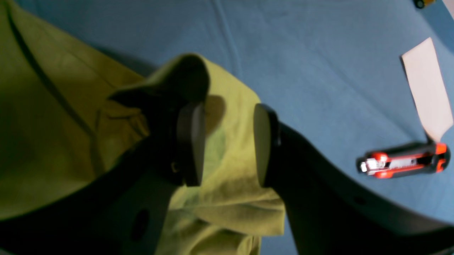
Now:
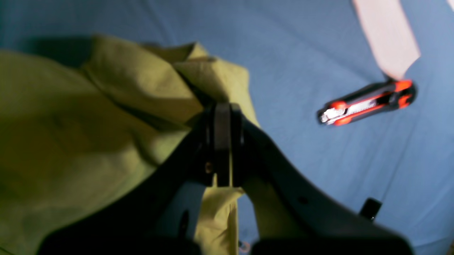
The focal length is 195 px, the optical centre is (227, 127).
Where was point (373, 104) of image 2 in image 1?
[414, 163]
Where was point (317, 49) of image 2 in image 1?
[364, 99]
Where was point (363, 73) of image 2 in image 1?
[405, 129]
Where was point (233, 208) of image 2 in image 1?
[256, 246]
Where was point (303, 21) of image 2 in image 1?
[354, 71]
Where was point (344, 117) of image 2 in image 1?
[385, 171]
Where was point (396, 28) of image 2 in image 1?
[438, 93]
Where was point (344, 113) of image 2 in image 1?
[386, 166]
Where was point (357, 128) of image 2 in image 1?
[397, 185]
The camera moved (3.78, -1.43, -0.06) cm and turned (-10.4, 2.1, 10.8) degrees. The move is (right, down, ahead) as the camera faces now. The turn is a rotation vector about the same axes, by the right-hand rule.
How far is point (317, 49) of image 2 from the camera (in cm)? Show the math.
Same point in image 1: (364, 99)
Lens distortion: small
Corrected for the turn = (364, 99) rotated by (10.4, -2.1, -10.8) degrees = (350, 37)
Disparity in x = 350 - 317 = 33 px
Pixels from centre = 350 - 227 = 123 px
Depth = (focal length * move right - pixels from centre * move ahead) / disparity = (195 * 3.78 - 123 * (-0.06)) / 33 = (737.1 - (-7.38)) / 33 = 744.48 / 33 = 22.6 cm
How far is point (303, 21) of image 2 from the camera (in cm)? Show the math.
Same point in image 1: (354, 71)
Lens distortion: small
Corrected for the turn = (354, 71) rotated by (10.4, -2.1, -10.8) degrees = (337, 8)
Disparity in x = 337 - 303 = 34 px
Pixels from centre = 337 - 227 = 110 px
Depth = (focal length * move right - pixels from centre * move ahead) / disparity = (195 * 3.78 - 110 * (-0.06)) / 34 = (737.1 - (-6.6)) / 34 = 743.7 / 34 = 21.9 cm
